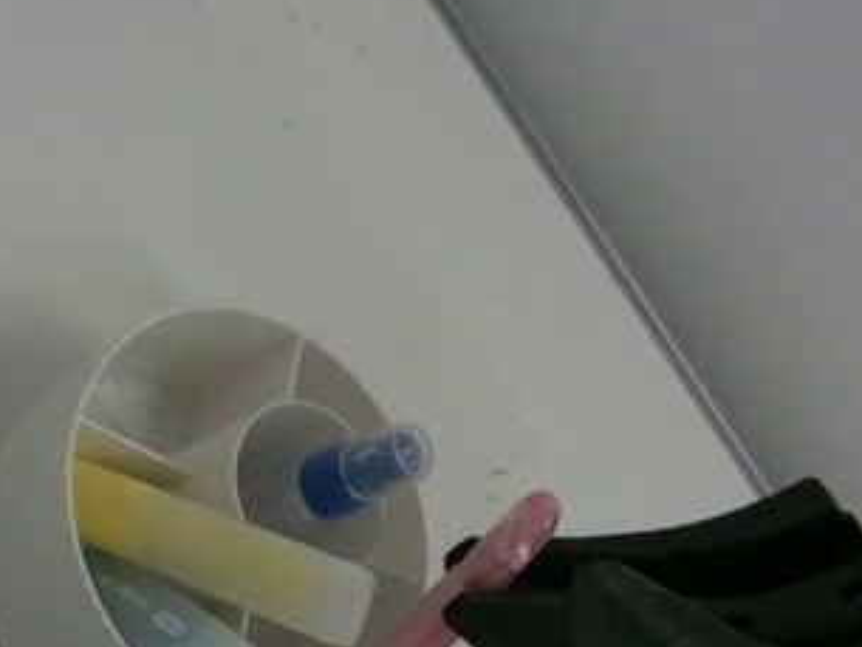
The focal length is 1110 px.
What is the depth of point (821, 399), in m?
0.794
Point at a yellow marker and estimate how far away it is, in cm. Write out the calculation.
Location: (213, 552)
Edge pixels: (200, 591), (229, 518)
Apparent size = sqrt((229 - 200)**2 + (591 - 518)**2) = 79 px
Physical size ~ 2.3 cm
Depth = focal length * physical size / apparent size = 1110 * 2.3 / 79 = 32.3 cm
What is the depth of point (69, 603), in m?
0.330
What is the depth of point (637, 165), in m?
0.765
